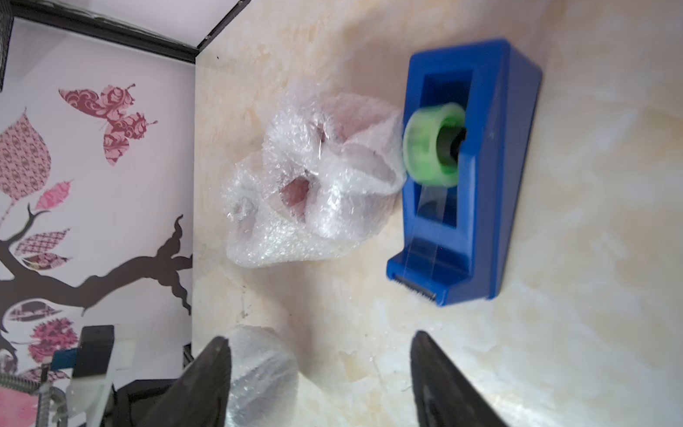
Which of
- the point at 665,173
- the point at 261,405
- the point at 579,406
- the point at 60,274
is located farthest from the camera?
the point at 60,274

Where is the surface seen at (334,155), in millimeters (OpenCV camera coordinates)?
(-5, -38, 198)

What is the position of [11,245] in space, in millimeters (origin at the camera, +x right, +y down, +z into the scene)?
(-651, 59, 538)

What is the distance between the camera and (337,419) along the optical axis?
1.171ft

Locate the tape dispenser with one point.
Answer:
(492,169)

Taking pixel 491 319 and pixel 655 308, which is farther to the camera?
pixel 491 319

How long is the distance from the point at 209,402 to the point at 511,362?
0.216 metres

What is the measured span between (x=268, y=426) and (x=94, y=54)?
30.45 inches

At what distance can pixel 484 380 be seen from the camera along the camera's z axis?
9.41 inches

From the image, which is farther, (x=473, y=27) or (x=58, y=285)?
(x=58, y=285)

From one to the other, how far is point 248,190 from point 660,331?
1.059 feet

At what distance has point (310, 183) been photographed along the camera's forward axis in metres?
0.249

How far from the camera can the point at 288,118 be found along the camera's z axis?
23.7 cm

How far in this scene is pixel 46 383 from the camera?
0.241 m

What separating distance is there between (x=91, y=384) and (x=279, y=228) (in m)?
0.205

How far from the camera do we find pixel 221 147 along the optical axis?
0.583m

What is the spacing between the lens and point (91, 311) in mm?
639

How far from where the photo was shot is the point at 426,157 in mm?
177
